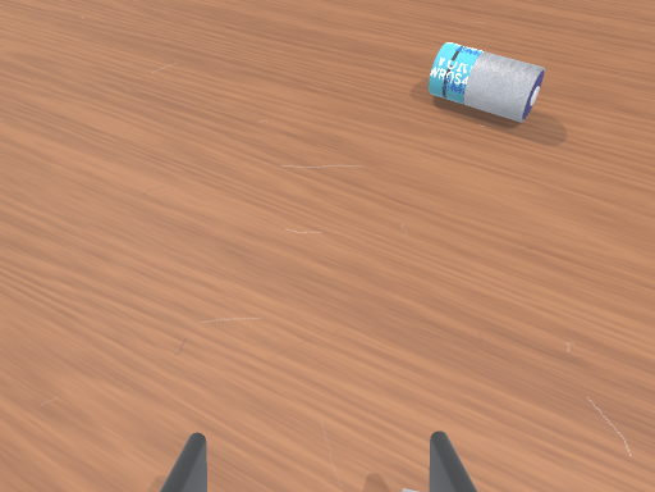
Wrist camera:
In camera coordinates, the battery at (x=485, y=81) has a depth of 29.7 cm.
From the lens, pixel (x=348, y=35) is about 39.6 cm away.
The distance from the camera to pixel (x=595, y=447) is 17.2 cm.
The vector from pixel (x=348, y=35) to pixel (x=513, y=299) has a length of 26.9 cm.
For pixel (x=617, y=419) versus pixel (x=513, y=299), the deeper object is pixel (x=513, y=299).
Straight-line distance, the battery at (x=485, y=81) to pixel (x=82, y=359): 25.7 cm.
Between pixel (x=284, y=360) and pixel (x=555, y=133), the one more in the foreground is pixel (x=284, y=360).
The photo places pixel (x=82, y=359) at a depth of 19.4 cm.
